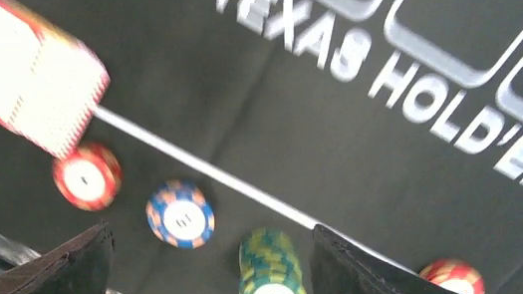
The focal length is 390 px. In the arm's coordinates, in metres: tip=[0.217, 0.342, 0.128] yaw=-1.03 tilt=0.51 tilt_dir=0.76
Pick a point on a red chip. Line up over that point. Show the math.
Red chip: pixel (87, 177)
Spot straight below the gripper: (231, 148)
Offset right in the image ≈ -0.093 m
Offset up in the image ≈ -0.019 m
Image right, in the arm's axes = (cos(yaw), sin(yaw)) = (cos(-1.03), sin(-1.03)) = (0.515, -0.857)
Image up, in the arm's axes = (-sin(yaw), cos(yaw)) = (0.857, 0.515)
Move = offset right × image right + offset up × image up = -0.093 × (0.515, -0.857) + (-0.019) × (0.857, 0.515) = (-0.064, 0.070) m
New position = tip + move = (0.217, 0.342) + (-0.064, 0.070) = (0.153, 0.412) m
Length of the move = √((-0.064)² + 0.070²) = 0.095 m
Already lined up (within 0.02 m)? 0.095 ≥ 0.02, so no
